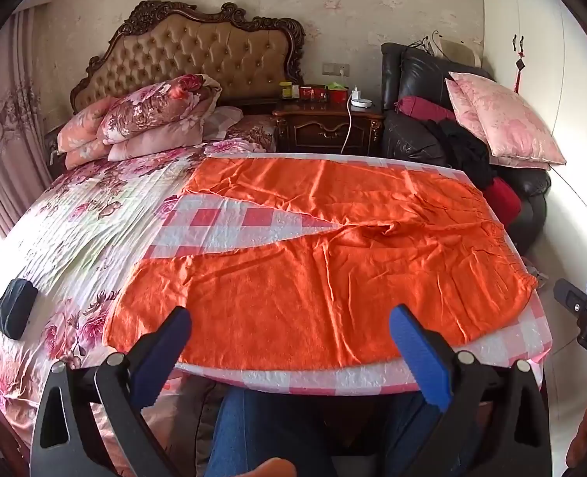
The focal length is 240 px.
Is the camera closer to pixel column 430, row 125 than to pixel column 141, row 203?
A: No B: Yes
A
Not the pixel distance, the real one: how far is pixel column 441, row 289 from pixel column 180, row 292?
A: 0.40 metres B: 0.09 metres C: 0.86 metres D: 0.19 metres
A
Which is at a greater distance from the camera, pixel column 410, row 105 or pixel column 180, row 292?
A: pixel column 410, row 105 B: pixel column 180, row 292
A
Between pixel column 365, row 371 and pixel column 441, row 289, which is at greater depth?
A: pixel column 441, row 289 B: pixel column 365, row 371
A
